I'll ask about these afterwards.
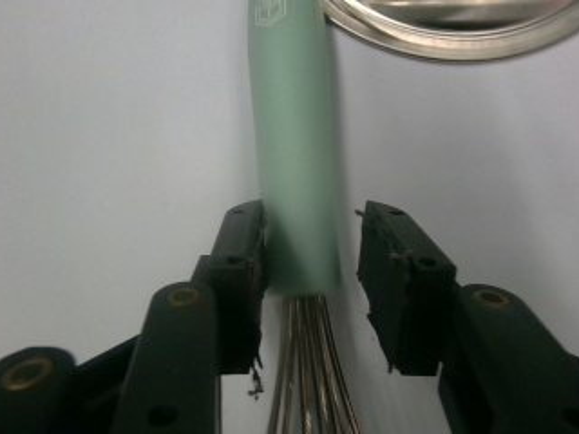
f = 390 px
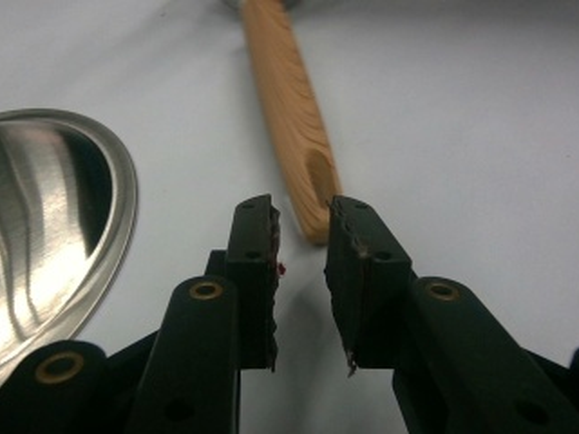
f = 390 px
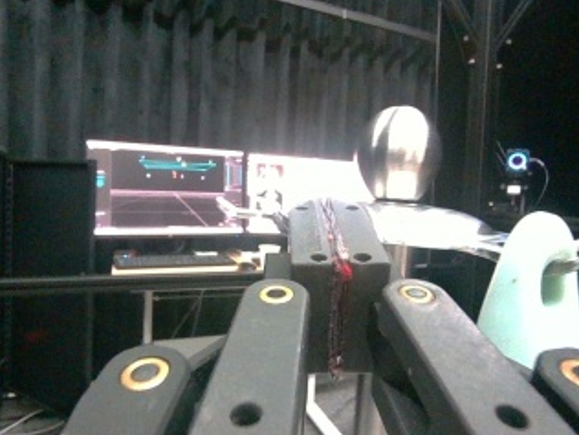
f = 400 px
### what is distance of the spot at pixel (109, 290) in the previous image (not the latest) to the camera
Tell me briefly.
Depth: 12.4 cm.

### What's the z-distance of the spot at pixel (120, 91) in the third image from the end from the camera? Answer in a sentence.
The depth is 13.5 cm.

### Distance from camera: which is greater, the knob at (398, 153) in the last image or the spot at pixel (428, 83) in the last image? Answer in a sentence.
The spot at pixel (428, 83) in the last image, it's more distant.

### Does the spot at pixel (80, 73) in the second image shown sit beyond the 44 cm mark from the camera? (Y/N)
N

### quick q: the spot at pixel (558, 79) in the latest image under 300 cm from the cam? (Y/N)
Y

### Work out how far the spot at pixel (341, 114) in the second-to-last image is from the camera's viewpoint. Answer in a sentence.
The depth is 16.2 cm.

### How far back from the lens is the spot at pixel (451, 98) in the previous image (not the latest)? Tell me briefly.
Estimated at 16.2 cm.

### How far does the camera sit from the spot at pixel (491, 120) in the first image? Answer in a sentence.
The spot at pixel (491, 120) in the first image sits about 13.4 cm away.

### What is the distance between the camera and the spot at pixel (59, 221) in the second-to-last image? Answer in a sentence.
The spot at pixel (59, 221) in the second-to-last image sits about 13.6 cm away.

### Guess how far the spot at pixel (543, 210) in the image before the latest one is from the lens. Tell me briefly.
Estimated at 13.0 cm.

